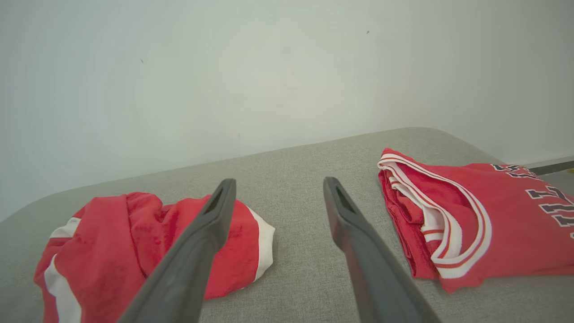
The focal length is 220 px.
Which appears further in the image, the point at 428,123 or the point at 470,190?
the point at 428,123

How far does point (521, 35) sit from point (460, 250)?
2.203ft

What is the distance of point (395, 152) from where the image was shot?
28.7 cm

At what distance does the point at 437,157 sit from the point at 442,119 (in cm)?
35.0

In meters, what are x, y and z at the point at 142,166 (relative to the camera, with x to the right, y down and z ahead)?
(-0.454, -0.035, 0.673)

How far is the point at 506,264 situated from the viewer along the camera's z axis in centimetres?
17.5

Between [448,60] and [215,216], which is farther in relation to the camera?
[448,60]

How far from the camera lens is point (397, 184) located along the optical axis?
0.262m

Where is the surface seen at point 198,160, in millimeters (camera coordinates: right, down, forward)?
(-273, -53, 666)

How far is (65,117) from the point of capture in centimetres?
59.5

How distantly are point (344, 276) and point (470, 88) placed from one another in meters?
0.655

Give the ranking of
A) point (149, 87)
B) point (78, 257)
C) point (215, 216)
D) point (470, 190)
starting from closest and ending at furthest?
point (215, 216) < point (78, 257) < point (470, 190) < point (149, 87)

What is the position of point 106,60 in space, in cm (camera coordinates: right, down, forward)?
(-45.7, -29.6, 53.0)

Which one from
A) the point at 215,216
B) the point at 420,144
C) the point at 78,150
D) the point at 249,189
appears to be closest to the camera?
the point at 215,216

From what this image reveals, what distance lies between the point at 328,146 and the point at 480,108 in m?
0.494

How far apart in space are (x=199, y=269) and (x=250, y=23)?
1.921 feet

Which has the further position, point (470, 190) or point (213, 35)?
point (213, 35)

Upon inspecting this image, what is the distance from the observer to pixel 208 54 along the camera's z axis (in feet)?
1.740

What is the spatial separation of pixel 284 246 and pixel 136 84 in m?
0.597

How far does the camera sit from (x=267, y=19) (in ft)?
1.633

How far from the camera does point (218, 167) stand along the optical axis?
45.0cm

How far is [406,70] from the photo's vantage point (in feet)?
1.802

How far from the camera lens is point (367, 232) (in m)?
0.076
